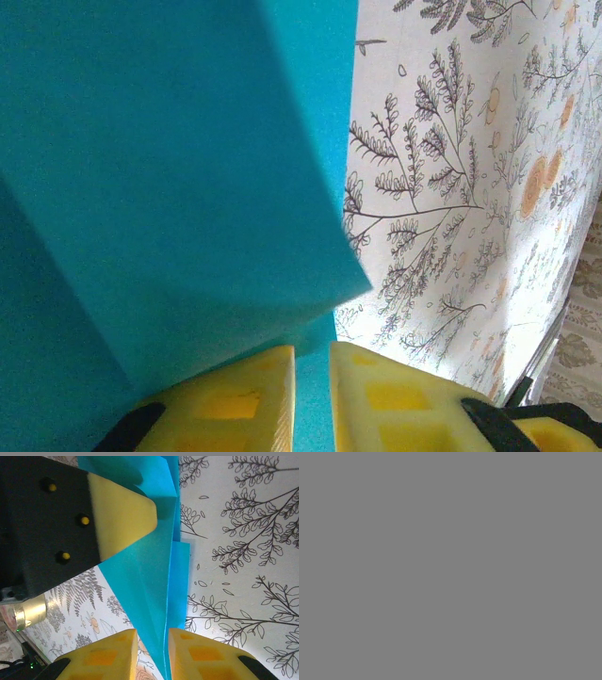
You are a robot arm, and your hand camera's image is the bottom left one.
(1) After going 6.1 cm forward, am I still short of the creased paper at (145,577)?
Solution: no
